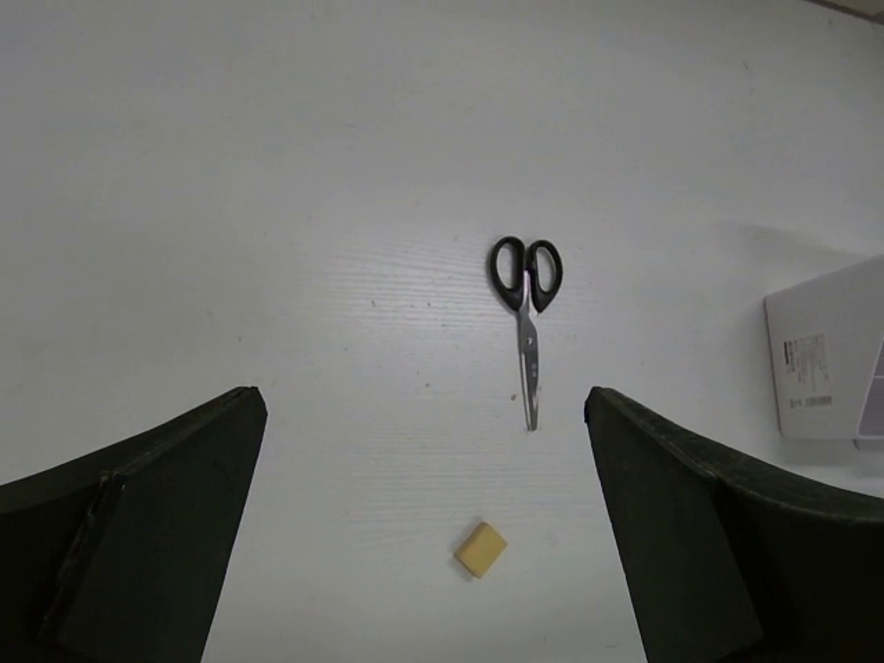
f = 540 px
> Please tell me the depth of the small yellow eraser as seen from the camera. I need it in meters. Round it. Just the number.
0.38
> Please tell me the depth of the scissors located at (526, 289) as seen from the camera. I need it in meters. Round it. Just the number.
0.44
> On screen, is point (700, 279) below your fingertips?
No.
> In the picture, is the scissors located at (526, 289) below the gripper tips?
No.
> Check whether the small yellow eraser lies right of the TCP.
Yes.
